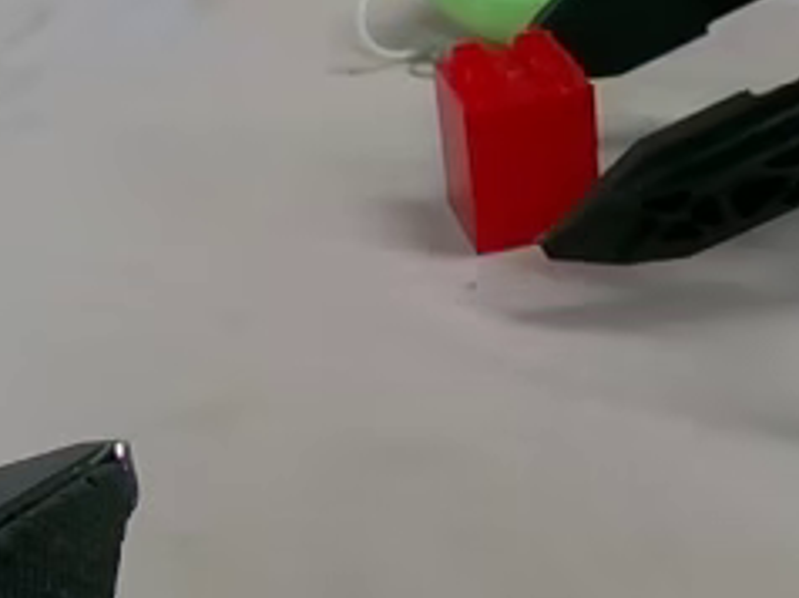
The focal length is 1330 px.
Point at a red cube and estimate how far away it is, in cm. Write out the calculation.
Position in the image: (518, 105)
Edge pixels: (511, 47), (532, 244)
Size in pixels = √((532 − 511)² + (244 − 47)²) = 198 px
Physical size ≈ 4.4 cm
Depth = focal length × physical size / size in pixels = 1330 × 4.4 / 198 = 29.6 cm
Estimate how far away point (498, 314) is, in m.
0.280
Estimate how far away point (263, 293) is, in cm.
29.7
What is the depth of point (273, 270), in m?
0.305
